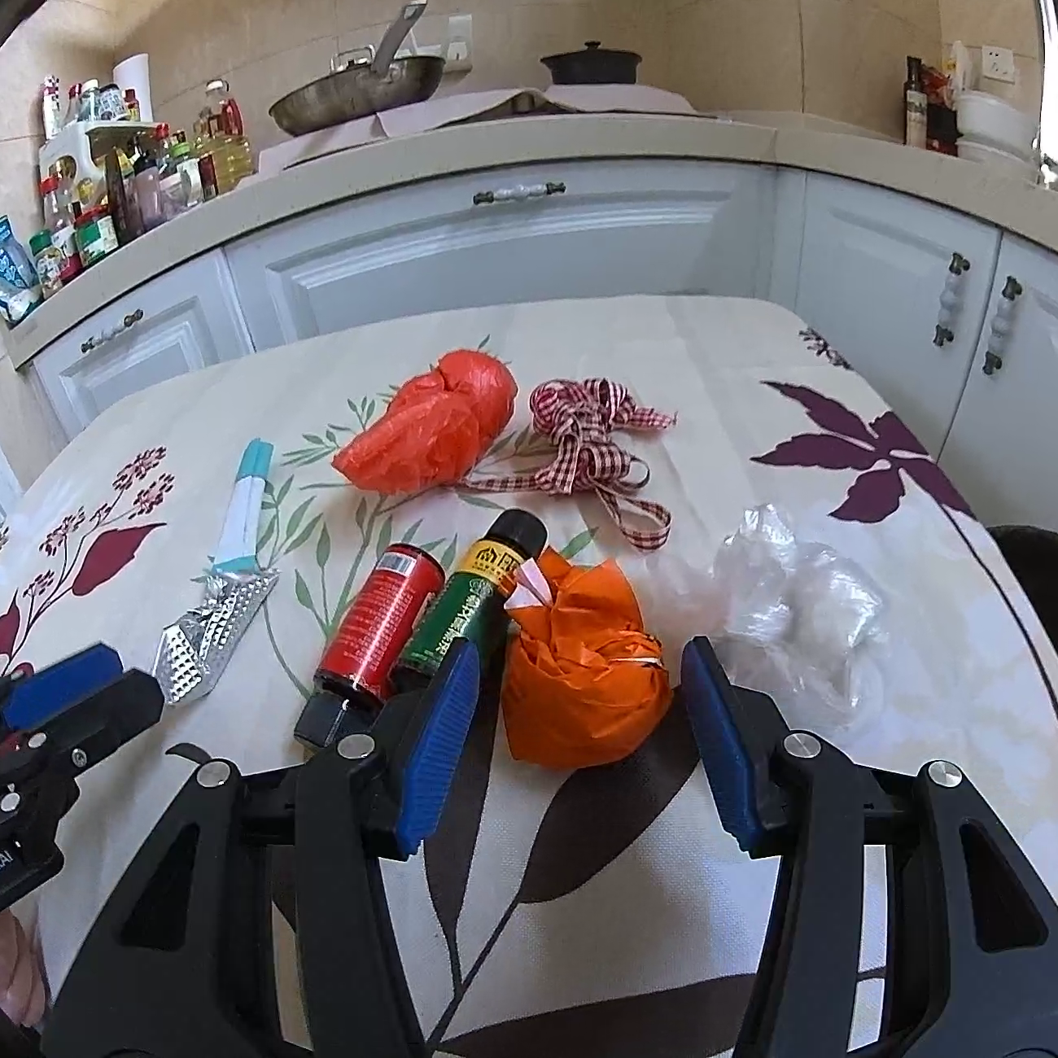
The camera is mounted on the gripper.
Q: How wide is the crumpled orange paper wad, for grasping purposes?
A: 3.6cm
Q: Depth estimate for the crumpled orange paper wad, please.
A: 10.4cm
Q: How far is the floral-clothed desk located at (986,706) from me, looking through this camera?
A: 11.6cm
